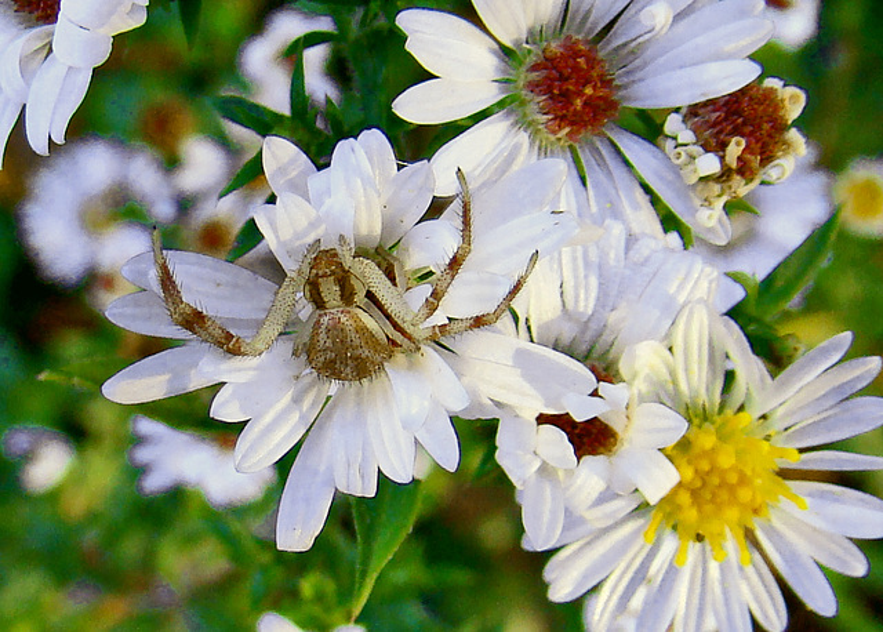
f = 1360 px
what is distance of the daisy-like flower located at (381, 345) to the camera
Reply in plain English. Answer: That's 5.2 centimetres.
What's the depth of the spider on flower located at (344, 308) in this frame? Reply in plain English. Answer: The depth is 5.2 centimetres.
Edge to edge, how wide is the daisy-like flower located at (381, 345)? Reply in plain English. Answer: Probably around 1.8 centimetres.
